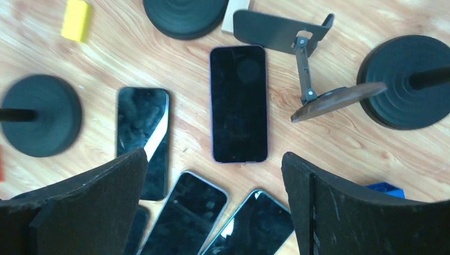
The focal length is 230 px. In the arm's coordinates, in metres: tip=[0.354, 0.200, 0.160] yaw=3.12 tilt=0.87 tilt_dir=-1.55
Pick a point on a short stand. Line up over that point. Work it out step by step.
Short stand: pixel (41, 114)
Where the gripper would land: (225, 140)
Error right in the image ≈ -0.239 m
Error up in the image ≈ 0.036 m
Image right, in the arm's axes = (cos(yaw), sin(yaw)) = (cos(3.12), sin(3.12)) = (-1.000, 0.022)
Image up, in the arm's axes = (-sin(yaw), cos(yaw)) = (-0.022, -1.000)
Move = error right × image right + error up × image up = -0.239 × (-1.000, 0.022) + 0.036 × (-0.022, -1.000) = (0.238, -0.041) m
Target = tip + move = (0.354, 0.200) + (0.238, -0.041) = (0.592, 0.159) m
Distance to move = √(0.238² + (-0.041)²) = 0.242 m
Lined up already (within 0.02 m)? 0.242 ≥ 0.02, so no
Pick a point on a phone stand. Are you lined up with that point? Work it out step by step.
Phone stand: pixel (263, 29)
Where the gripper would land: (225, 140)
Error right in the image ≈ 0.044 m
Error up in the image ≈ 0.122 m
Image right, in the arm's axes = (cos(yaw), sin(yaw)) = (cos(3.12), sin(3.12)) = (-1.000, 0.022)
Image up, in the arm's axes = (-sin(yaw), cos(yaw)) = (-0.022, -1.000)
Move = error right × image right + error up × image up = 0.044 × (-1.000, 0.022) + 0.122 × (-0.022, -1.000) = (-0.047, -0.121) m
Target = tip + move = (0.354, 0.200) + (-0.047, -0.121) = (0.307, 0.079) m
Distance to move = √((-0.047)² + (-0.121)²) = 0.130 m
Lined up (within 0.02 m)? 0.130 ≥ 0.02, so no
